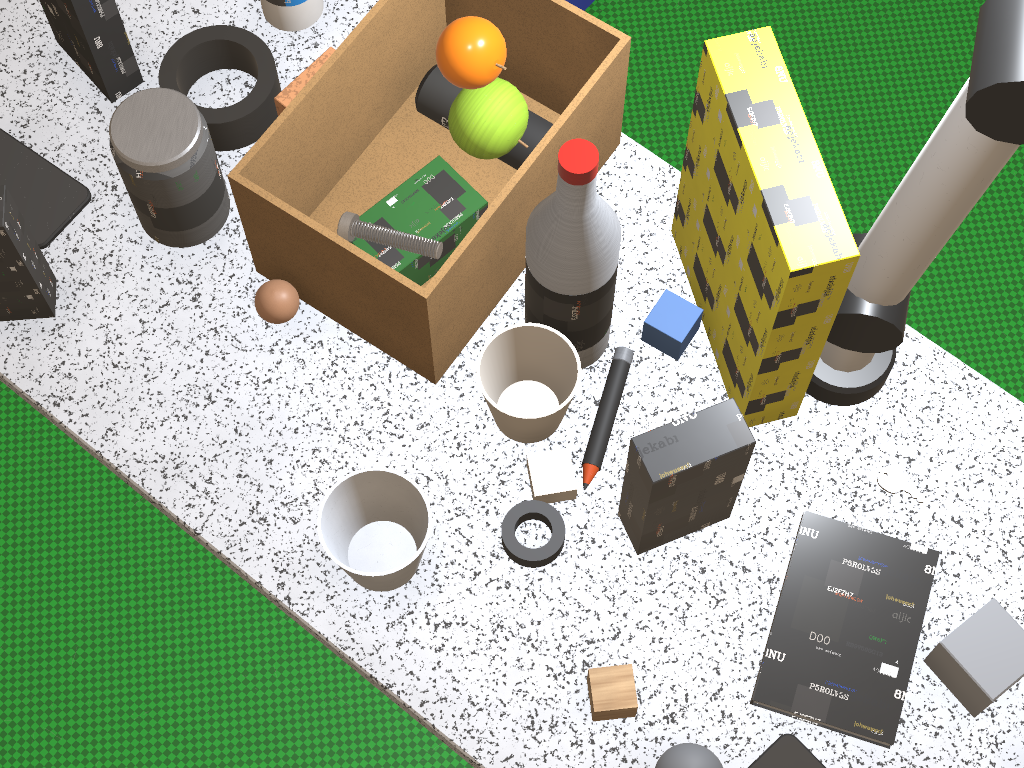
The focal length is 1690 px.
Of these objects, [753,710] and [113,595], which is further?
[113,595]

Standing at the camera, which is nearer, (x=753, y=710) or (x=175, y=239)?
(x=753, y=710)

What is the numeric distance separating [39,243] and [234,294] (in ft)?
0.611

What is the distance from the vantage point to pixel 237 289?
5.007ft

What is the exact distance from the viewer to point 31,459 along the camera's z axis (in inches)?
96.73

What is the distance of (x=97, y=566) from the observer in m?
2.391

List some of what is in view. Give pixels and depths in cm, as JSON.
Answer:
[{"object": "book", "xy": [846, 629], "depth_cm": 138.2}, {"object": "box", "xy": [759, 227], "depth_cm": 125.0}]

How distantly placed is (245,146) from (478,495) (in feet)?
1.356

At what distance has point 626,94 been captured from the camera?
2.707 metres

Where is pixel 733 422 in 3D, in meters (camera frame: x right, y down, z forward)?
(0.169, 0.029, 1.283)

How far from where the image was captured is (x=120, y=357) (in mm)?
1499

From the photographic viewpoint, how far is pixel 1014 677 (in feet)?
4.334

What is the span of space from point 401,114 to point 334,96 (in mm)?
147

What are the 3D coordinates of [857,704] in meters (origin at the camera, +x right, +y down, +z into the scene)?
(0.278, 0.258, 1.357)

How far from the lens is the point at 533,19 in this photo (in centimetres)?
148.9

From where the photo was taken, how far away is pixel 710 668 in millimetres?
1385

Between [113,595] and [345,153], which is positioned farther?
[113,595]

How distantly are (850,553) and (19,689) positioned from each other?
4.443ft
